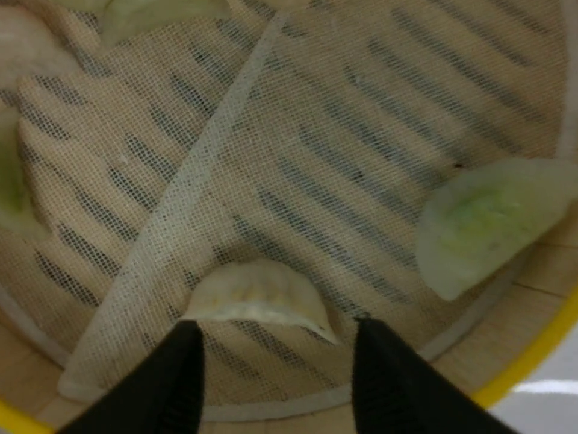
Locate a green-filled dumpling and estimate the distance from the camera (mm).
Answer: (487, 223), 179 millimeters
